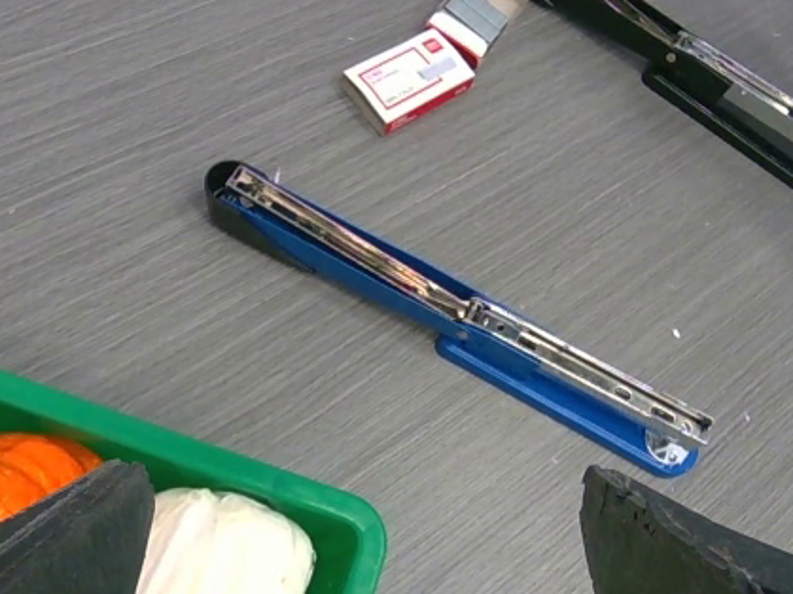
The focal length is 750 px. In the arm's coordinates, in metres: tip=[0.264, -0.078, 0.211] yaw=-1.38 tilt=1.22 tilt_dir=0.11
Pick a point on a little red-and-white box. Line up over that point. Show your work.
Little red-and-white box: pixel (419, 74)
Where the gripper would land: (286, 554)
Error right in the picture ≈ 0.070 m
Error up in the picture ≈ 0.273 m
Picture right, in the arm's axes = (cos(yaw), sin(yaw)) = (cos(-1.38), sin(-1.38)) = (0.190, -0.982)
Picture up, in the arm's axes = (-sin(yaw), cos(yaw)) = (0.982, 0.190)
Move = error right × picture right + error up × picture up = 0.070 × (0.190, -0.982) + 0.273 × (0.982, 0.190) = (0.281, -0.017) m
New position = tip + move = (0.264, -0.078) + (0.281, -0.017) = (0.545, -0.095) m
Distance to move = √(0.281² + (-0.017)²) = 0.282 m
Already lined up (within 0.02 m)? 0.282 ≥ 0.02, so no
